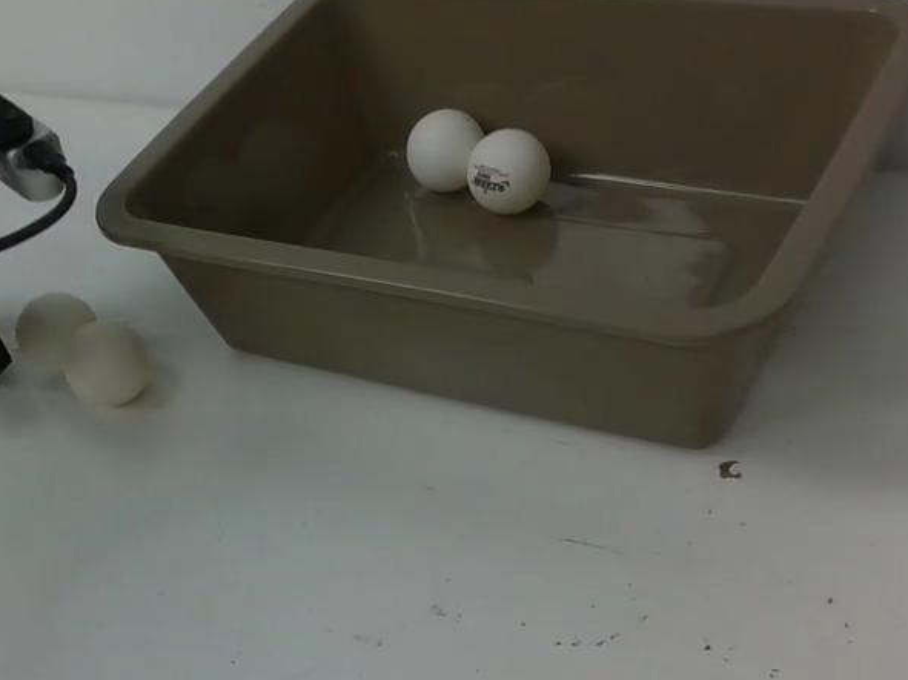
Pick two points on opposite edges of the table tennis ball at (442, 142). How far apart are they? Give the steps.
True size ≈ 4.0 cm
Endpoints: (428, 187), (453, 109)
Apparent size = √((453 - 428)² + (187 - 109)²) = 82 px
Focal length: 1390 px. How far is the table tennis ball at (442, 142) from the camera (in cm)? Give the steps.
Depth = focal length × true size / apparent size = 1390 × 4.0 / 82 = 67.8 cm
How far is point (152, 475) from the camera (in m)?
0.62
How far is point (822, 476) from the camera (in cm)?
53.2
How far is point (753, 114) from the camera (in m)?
0.64
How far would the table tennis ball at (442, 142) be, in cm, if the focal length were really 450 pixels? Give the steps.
Depth = focal length × true size / apparent size = 450 × 4.0 / 82 = 22.0 cm
